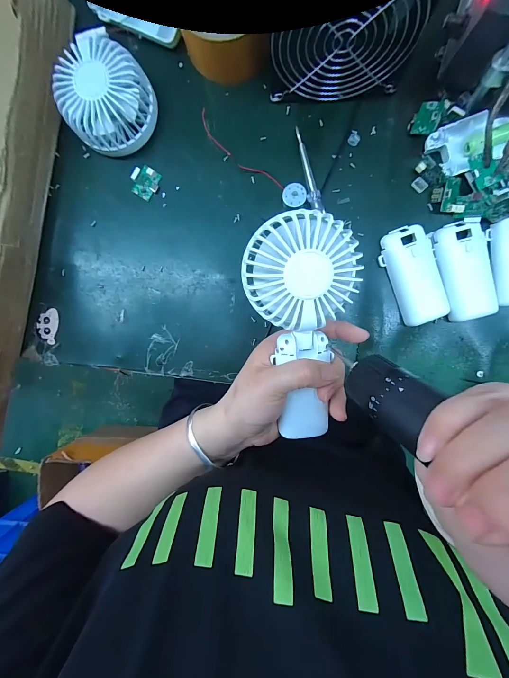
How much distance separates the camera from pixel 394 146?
280 millimetres

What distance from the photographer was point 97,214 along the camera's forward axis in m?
0.310

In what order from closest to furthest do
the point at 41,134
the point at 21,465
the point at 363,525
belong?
the point at 363,525 → the point at 41,134 → the point at 21,465

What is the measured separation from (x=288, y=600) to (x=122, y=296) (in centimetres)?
30.1

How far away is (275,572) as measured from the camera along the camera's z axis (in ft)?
0.553

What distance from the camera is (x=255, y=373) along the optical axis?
22.4 cm

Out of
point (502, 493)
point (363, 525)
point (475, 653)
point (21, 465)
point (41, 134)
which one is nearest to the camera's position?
point (502, 493)

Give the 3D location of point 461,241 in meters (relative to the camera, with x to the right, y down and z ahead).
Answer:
(0.195, -0.092, 0.268)

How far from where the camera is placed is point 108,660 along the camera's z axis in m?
0.135

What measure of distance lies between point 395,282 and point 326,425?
15.6cm

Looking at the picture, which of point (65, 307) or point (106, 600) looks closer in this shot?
point (106, 600)

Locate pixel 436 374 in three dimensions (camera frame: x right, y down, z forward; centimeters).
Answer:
(18.9, 3.7, 29.5)

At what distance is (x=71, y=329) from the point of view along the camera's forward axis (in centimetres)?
32.5

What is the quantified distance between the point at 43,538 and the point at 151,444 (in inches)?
4.28

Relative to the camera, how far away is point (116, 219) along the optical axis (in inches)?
12.15

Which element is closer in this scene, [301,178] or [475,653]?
[475,653]

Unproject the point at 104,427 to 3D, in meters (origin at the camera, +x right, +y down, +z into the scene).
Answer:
(-0.571, 0.340, 1.084)

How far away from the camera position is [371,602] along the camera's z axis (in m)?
0.166

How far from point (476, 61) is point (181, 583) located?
1.428 ft

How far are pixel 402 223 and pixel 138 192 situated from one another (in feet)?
0.901

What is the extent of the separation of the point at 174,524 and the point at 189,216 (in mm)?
282

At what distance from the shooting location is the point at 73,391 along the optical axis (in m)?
1.104

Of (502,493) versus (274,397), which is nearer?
(502,493)
